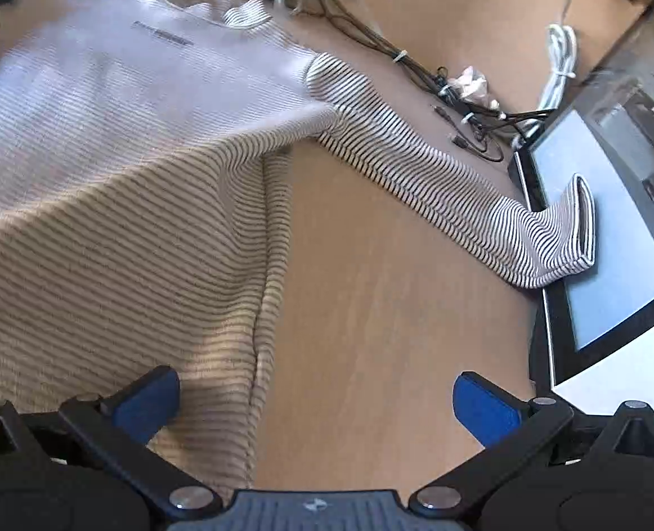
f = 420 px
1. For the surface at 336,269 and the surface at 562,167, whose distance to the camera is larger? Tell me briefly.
The surface at 562,167 sits farther back.
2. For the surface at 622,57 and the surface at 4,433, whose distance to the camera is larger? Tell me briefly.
The surface at 622,57 sits farther back.
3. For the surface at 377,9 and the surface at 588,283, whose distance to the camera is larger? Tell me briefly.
The surface at 377,9 sits farther back.
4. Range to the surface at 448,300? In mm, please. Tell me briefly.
Estimated at 277 mm.
